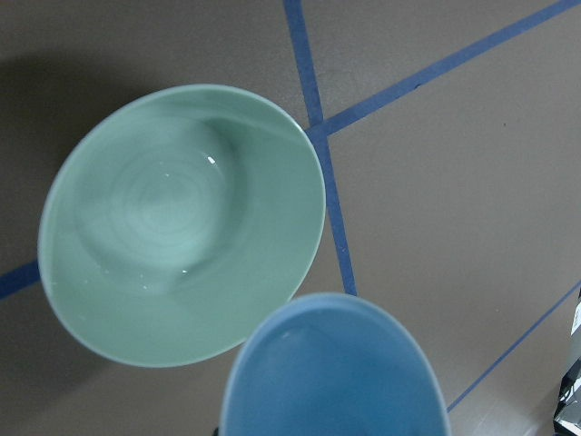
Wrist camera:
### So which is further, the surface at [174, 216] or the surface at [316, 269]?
The surface at [316, 269].

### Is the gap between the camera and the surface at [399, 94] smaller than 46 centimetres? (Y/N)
Y.

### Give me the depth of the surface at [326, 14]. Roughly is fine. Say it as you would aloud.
Twenty-one centimetres.

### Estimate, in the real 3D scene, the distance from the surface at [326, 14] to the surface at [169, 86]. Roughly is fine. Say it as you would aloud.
Nine centimetres.

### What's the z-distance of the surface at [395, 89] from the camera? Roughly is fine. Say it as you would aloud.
Twenty-six centimetres.

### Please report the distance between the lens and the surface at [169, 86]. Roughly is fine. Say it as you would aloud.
Eighteen centimetres.

